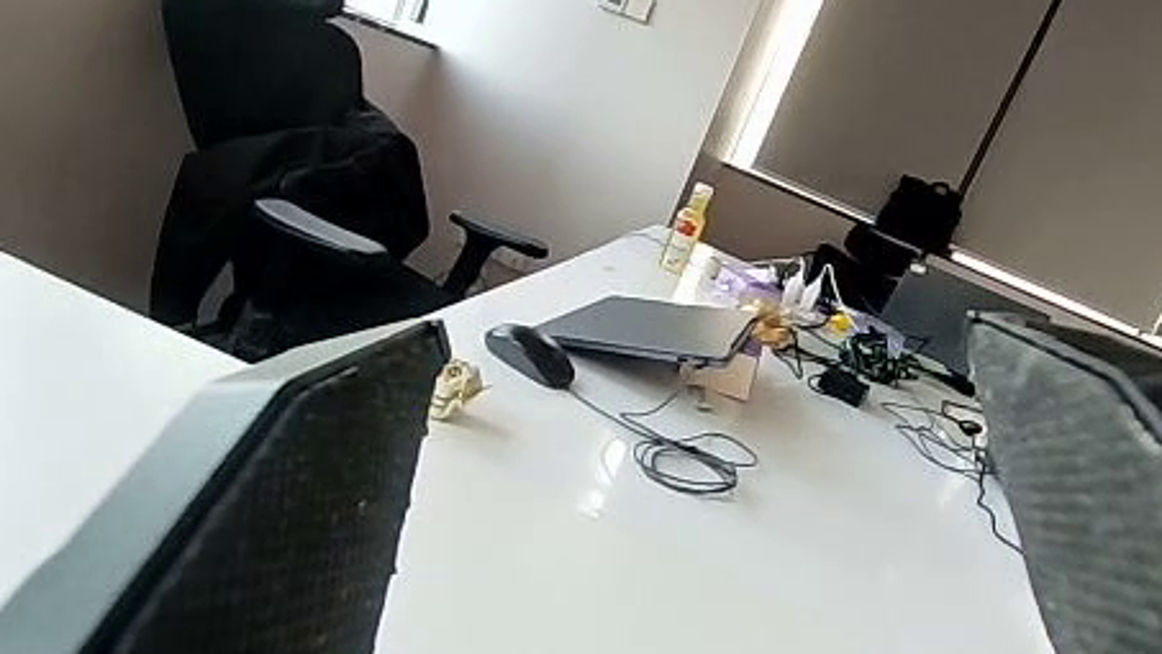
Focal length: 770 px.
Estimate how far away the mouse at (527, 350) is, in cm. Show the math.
Physical span ≈ 9.9 cm
Opposite edges: (492, 329), (573, 378)
Span in pixels = √((573 - 492)² + (378 - 329)²) = 95 px
Depth = focal length × physical span / span in pixels = 770 × 9.9 / 95 = 80.2 cm
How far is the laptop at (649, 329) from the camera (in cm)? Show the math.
Physical span ≈ 23.6 cm
Opposite edges: (556, 319), (744, 340)
Span in pixels = √((744 - 556)² + (340 - 319)²) = 189 px
Depth = focal length × physical span / span in pixels = 770 × 23.6 / 189 = 96.1 cm
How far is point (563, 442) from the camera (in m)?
0.671
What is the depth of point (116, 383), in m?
0.488
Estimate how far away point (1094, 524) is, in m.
0.070
